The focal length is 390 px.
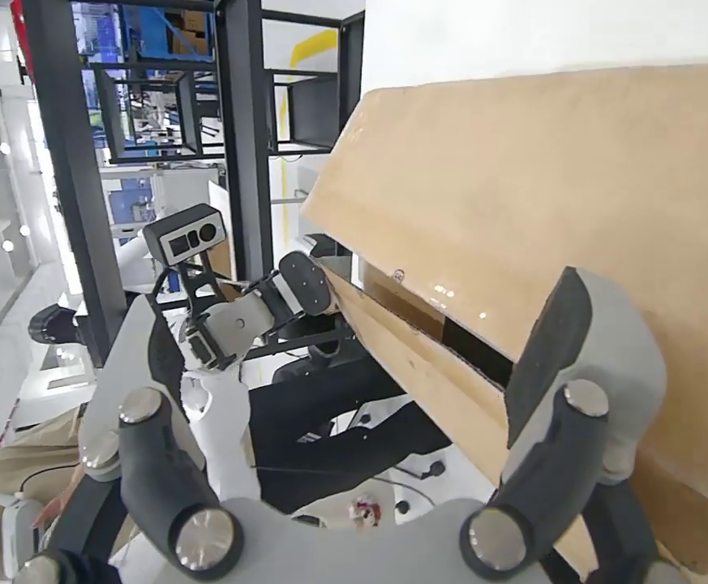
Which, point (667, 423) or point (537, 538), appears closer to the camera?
point (537, 538)

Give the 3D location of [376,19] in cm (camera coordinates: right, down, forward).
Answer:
(3.1, -41.1, 55.4)

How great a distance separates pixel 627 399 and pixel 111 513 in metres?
0.098

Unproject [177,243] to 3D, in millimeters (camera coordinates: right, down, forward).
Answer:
(-158, -40, 354)

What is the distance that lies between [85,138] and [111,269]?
27.6 cm

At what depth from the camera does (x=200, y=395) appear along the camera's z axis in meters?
0.477

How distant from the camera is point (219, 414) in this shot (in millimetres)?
492

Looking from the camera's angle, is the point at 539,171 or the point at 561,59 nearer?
the point at 539,171

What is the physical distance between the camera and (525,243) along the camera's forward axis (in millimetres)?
154

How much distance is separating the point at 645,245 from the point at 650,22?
252 millimetres

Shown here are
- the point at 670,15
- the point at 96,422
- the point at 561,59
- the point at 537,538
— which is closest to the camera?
the point at 537,538

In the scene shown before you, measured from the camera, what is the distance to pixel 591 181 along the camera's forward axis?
0.434 ft

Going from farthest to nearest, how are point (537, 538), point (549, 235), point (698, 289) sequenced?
point (549, 235), point (698, 289), point (537, 538)

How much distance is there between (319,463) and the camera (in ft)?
3.224

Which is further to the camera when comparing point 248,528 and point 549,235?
point 549,235

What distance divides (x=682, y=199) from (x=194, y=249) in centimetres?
35.6

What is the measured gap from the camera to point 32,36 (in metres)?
0.536

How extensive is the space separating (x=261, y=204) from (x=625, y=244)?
748 mm

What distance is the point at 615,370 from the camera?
0.071 meters

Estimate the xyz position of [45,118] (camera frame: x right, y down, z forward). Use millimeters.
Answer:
(-484, -266, 587)

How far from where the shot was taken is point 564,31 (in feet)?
0.999

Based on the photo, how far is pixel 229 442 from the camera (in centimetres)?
51.4

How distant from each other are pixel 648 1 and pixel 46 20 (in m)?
0.785
